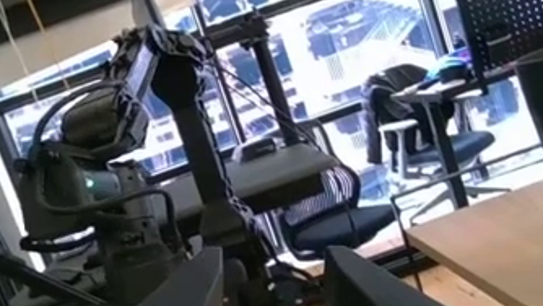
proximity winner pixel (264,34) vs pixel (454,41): Pixel (264,34)
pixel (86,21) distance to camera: 3.52 metres
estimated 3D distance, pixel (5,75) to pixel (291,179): 3.08 metres
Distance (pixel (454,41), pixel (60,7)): 2.69 metres
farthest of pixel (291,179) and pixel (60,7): Pixel (60,7)
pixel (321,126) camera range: 3.66 metres
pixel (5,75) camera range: 3.48 metres
